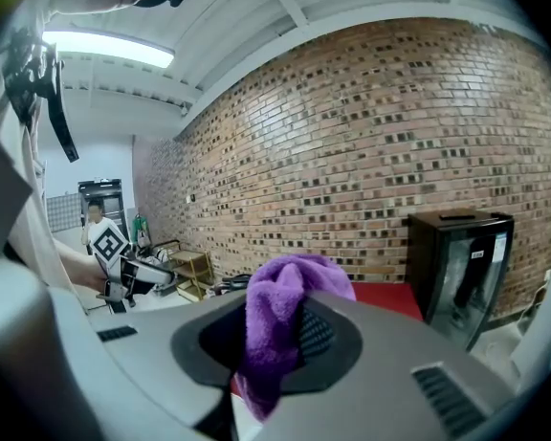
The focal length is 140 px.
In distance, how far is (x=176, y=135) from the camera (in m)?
1.771

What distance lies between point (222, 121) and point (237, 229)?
1.119 metres

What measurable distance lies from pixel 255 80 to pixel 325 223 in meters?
1.361

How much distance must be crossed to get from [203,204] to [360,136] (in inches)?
66.25

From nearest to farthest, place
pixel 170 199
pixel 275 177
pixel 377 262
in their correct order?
pixel 377 262 → pixel 275 177 → pixel 170 199

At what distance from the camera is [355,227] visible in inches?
33.01

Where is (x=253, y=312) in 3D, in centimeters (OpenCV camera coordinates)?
(-1.4, 6.0, 8.6)

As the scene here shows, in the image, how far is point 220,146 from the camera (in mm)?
1304

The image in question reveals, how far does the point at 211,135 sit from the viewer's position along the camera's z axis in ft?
4.410

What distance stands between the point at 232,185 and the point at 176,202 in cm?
139.8

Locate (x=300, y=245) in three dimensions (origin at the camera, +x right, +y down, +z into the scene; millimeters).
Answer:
(188, 186, 1059)

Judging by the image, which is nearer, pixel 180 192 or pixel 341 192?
pixel 341 192

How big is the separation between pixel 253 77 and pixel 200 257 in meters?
2.065

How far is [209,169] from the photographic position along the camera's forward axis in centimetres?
144.8

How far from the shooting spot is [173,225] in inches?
88.52

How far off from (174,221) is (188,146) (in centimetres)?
131.5

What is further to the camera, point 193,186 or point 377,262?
point 193,186

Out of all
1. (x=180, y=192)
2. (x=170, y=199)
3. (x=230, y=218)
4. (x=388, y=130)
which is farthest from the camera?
(x=170, y=199)

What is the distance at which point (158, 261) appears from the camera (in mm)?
1855

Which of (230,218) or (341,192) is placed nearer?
(341,192)

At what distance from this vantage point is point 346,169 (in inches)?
31.38

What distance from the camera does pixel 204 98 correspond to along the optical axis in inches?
51.69

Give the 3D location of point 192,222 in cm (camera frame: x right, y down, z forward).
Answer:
(-115.0, 3.8, 183.1)
